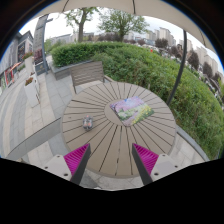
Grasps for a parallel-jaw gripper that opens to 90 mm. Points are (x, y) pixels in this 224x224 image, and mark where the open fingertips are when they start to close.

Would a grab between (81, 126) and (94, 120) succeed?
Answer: Yes

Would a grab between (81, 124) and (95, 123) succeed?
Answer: Yes

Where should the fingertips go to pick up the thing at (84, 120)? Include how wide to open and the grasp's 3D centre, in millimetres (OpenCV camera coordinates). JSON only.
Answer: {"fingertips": [[80, 123], [94, 123]], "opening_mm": 83, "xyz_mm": [-141, 70, 492]}

